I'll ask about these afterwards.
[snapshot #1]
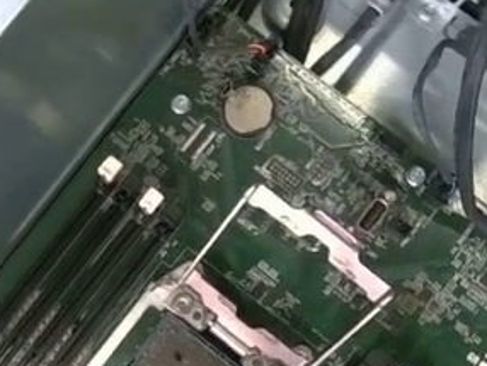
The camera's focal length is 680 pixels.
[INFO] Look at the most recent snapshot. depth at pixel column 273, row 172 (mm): 281
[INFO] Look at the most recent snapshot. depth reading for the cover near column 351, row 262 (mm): 277
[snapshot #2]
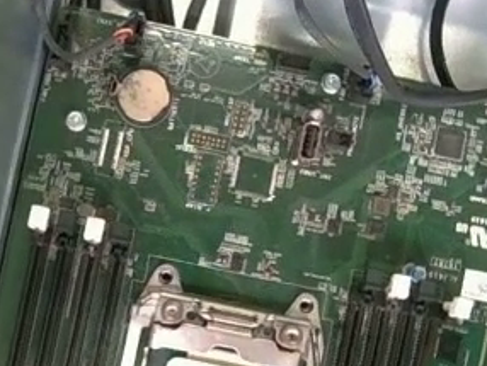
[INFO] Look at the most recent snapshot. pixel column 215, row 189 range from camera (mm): 264
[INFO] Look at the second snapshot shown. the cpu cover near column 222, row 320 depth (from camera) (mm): 254
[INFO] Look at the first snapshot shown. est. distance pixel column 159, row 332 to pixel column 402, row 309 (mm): 99
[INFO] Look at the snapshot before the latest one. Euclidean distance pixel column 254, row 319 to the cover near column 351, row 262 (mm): 45
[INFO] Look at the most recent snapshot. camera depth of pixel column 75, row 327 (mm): 251
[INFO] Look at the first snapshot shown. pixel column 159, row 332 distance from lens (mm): 266
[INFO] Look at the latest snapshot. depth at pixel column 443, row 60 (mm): 282
